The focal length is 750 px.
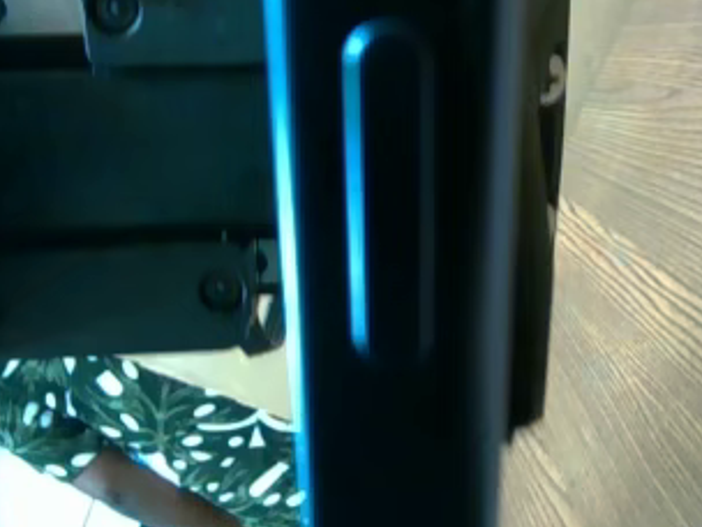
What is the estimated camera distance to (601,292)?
1.797 feet

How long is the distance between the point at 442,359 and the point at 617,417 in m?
0.45

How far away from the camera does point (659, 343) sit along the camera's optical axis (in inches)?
17.56

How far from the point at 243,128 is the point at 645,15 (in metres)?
0.66

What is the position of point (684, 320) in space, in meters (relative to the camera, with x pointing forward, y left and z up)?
(0.428, -0.199, -0.034)

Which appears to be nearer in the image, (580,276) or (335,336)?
(335,336)

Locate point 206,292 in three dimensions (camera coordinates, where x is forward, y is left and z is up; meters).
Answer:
(0.136, 0.025, -0.005)

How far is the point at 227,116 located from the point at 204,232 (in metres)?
0.02

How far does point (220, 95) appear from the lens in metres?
0.13

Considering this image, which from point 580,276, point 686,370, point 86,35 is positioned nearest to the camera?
point 86,35

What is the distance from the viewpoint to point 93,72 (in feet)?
0.40

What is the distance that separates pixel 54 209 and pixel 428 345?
0.311 feet

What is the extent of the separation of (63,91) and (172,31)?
0.02 metres

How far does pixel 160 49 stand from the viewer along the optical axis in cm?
12.3

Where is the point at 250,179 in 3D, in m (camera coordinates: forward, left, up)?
(0.131, 0.017, 0.014)

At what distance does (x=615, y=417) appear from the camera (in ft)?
1.52

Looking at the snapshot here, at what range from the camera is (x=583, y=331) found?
0.55 metres

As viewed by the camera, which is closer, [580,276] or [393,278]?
[393,278]

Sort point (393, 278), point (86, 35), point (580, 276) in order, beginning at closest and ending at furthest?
point (393, 278) < point (86, 35) < point (580, 276)

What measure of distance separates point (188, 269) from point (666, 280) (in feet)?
1.33

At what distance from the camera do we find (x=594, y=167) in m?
0.66

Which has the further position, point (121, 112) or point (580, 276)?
point (580, 276)

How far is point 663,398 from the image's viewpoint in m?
0.42
